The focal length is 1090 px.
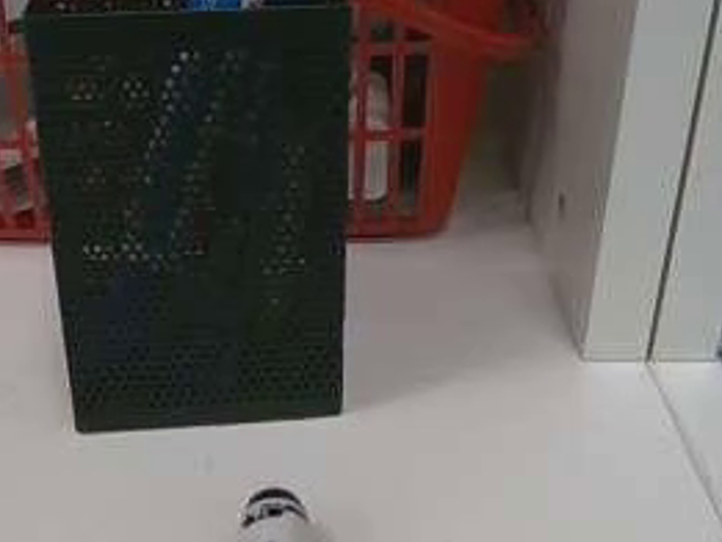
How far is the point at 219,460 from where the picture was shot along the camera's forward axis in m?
0.272

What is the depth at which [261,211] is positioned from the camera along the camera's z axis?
0.259 metres

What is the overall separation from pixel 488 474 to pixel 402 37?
139 mm

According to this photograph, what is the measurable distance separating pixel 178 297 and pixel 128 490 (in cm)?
4.9

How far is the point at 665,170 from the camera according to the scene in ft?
0.957

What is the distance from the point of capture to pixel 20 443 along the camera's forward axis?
0.275 meters

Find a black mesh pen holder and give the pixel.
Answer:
[203, 208]

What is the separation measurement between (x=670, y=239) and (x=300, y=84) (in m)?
0.118

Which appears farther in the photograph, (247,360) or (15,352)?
(15,352)

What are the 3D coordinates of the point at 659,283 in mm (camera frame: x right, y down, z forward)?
(82, 4, 309)

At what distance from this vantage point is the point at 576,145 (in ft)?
1.089

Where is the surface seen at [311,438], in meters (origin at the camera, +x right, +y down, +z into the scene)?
(-0.013, 0.044, 0.281)

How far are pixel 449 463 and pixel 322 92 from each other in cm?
9.8

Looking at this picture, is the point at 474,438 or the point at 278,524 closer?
the point at 278,524

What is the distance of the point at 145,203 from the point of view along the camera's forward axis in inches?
9.97

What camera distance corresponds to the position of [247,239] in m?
0.262

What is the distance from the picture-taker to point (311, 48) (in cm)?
24.3

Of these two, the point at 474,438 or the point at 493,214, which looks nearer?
the point at 474,438
